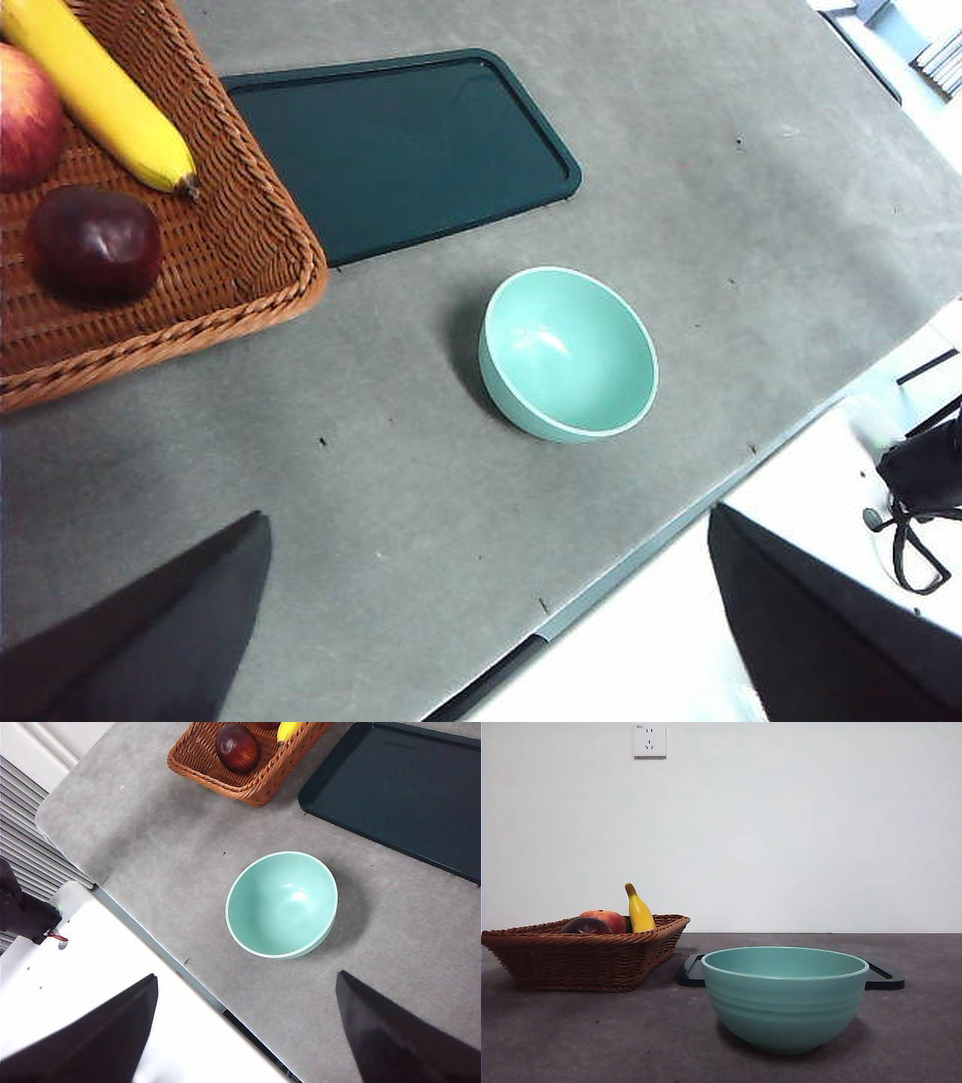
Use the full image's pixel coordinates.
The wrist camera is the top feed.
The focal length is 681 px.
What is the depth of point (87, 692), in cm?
7.6
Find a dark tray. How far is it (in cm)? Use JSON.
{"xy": [396, 148], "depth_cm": 52.0}
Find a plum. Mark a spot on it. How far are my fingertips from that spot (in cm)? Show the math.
Where the fingertips would meet: at (497, 526), depth ≈ 12.3 cm
Plum: at (92, 242), depth ≈ 32.3 cm
Forward = object depth − fingertip depth = 32.3 − 12.3 = 20.0 cm
Right of the fingertips ≈ -18.9 cm
Down from the fingertips ≈ -8.6 cm
Straight-line distance = √(forward² + right² + down²) = √(20.0² + (-18.9)² + (-8.6)²) = 28.8 cm
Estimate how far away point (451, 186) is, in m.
0.52
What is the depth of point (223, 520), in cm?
35.3
